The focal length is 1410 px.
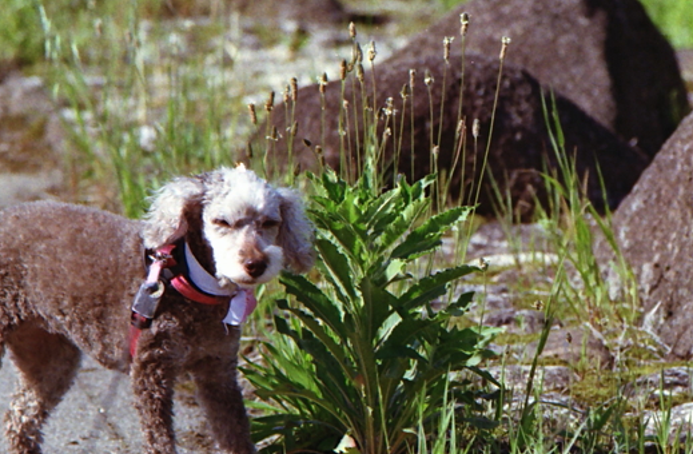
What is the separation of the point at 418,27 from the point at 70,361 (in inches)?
225

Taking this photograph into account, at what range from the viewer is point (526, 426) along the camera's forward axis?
11.7ft

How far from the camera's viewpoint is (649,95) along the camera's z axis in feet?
22.4

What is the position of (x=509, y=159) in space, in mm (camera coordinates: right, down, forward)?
(668, -277, 5915)

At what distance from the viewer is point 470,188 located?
583 centimetres

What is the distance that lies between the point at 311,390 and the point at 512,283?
5.64 ft

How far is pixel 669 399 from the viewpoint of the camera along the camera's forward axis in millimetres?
3888

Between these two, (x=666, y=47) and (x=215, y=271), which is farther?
(x=666, y=47)

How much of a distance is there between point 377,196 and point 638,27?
374cm

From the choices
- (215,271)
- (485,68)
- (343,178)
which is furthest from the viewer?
(485,68)

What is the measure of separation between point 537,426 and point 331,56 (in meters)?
5.07

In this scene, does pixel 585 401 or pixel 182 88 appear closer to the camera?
pixel 585 401

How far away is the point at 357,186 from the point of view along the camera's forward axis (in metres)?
3.52

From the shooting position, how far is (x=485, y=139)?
5.84 m

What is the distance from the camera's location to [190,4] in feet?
30.3

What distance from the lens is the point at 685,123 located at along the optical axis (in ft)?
16.9

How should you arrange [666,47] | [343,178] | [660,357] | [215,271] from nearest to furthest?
[215,271] < [343,178] < [660,357] < [666,47]

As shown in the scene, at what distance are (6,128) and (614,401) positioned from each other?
4.74 metres

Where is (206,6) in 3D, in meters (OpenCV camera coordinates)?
(-0.93, -1.46, 9.31)

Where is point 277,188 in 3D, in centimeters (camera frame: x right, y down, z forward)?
(-16, -9, 326)

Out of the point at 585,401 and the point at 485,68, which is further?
the point at 485,68

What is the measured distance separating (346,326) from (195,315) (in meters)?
0.38

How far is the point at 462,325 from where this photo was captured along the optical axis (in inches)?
182
